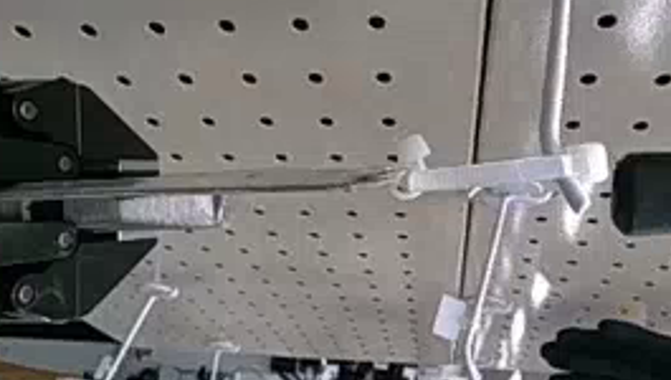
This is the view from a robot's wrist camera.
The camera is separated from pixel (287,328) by 551 mm.
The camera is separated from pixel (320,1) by 201 mm.
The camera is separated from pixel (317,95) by 244 mm.
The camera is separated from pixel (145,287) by 483 mm.
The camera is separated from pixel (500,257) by 357 mm.
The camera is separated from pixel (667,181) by 139 mm.
